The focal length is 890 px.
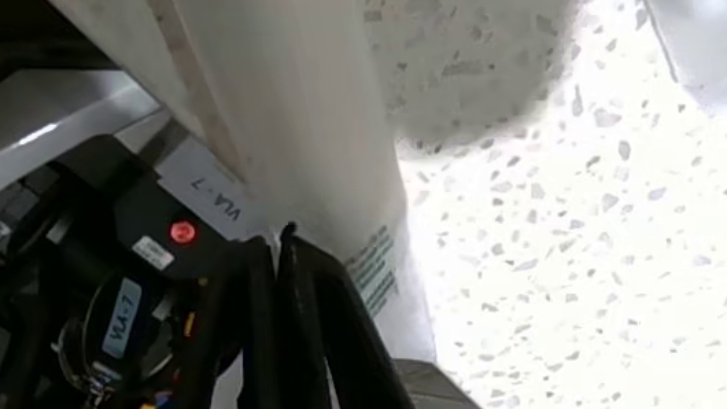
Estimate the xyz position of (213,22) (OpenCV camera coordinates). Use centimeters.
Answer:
(-2.6, -3.1, 15.7)

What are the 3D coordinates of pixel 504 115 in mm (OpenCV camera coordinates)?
(28, -18, 195)

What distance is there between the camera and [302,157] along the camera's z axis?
164 mm

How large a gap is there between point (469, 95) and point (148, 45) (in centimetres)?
6.5

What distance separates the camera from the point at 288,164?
6.46 inches

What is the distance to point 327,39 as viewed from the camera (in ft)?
0.532

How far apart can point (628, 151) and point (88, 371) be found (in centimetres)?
80.3

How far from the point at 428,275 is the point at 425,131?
3.6 centimetres

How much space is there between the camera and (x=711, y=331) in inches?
9.27

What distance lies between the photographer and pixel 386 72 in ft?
0.606

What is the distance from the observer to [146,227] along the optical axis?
2.981ft

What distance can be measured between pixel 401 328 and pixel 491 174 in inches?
1.51

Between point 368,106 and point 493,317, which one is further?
point 493,317

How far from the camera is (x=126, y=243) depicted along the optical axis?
0.920 meters

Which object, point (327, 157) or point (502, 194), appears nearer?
point (327, 157)

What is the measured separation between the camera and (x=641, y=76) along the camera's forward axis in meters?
0.197

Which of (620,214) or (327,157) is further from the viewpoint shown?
(620,214)

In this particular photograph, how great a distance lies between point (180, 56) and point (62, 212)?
773 mm

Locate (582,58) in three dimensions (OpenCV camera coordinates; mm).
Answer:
(42, -28, 192)

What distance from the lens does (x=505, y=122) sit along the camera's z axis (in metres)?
0.196

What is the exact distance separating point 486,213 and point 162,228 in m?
0.743
